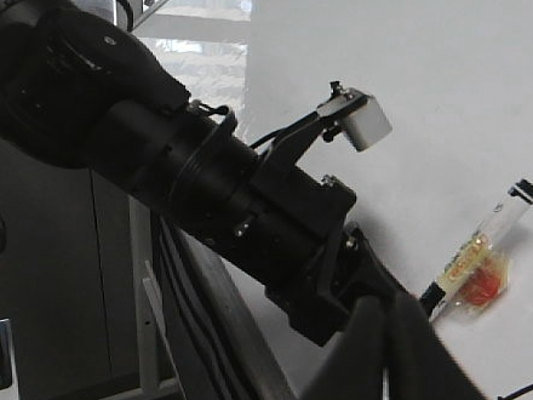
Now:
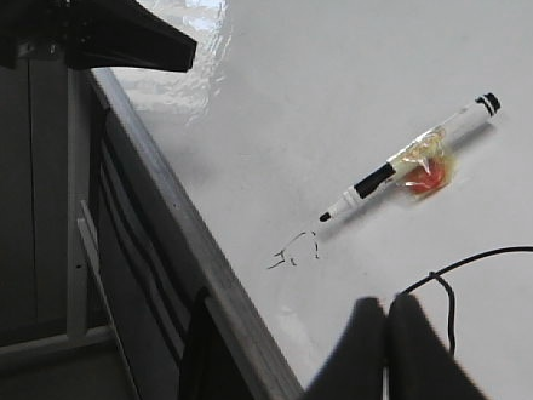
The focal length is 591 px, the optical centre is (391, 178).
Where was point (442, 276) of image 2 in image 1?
out of view
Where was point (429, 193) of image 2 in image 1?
[487, 305]
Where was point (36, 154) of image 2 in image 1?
[101, 222]
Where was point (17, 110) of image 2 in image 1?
[80, 183]
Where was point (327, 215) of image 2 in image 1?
hidden
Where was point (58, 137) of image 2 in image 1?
[120, 204]
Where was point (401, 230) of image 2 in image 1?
[462, 344]
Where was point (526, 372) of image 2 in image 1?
out of view
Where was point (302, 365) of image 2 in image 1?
out of view
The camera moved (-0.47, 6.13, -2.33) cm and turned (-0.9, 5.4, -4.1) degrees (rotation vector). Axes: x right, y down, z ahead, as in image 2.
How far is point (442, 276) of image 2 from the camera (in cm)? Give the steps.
Same point in image 1: out of view, so can't triangulate
Depth ≈ 35.2 cm
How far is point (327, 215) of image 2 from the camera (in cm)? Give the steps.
Same point in image 1: hidden, so can't triangulate
Depth ≈ 41.1 cm
